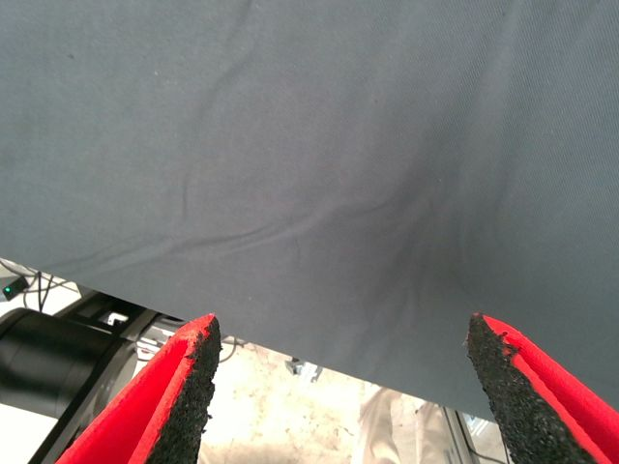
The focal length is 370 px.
What distance is there between the spot at (88, 321) and the spot at (547, 219), in meters? No need to be exact. Return JSON.

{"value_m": 0.64}

What distance is there between the spot at (121, 96) and the spot at (397, 281), in meters? No need to be exact. Return JSON.

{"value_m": 0.20}

What distance is there between the spot at (338, 265) and the spot at (488, 194), in meters? No need to be exact. Return JSON.

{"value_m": 0.10}

the depth at the spot at (547, 219), in meters? No need to be exact. Return JSON.

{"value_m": 0.23}

